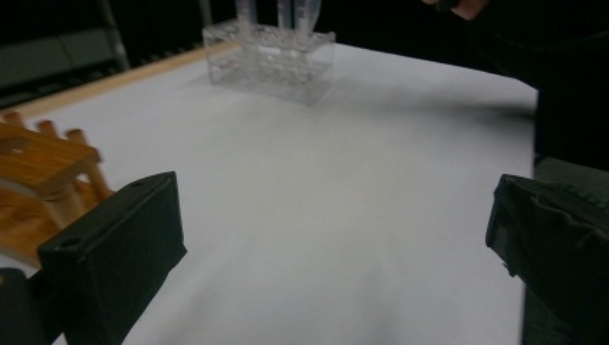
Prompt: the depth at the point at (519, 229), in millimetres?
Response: Somewhere near 77 millimetres.

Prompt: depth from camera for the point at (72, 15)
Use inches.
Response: The camera is 67.2 inches from the point at (72, 15).

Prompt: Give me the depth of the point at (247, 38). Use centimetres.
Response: It's 39.5 centimetres away.

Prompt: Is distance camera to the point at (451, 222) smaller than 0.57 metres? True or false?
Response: true

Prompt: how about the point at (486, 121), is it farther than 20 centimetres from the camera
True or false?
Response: true

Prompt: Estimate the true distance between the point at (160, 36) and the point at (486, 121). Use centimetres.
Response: It's about 246.9 centimetres.

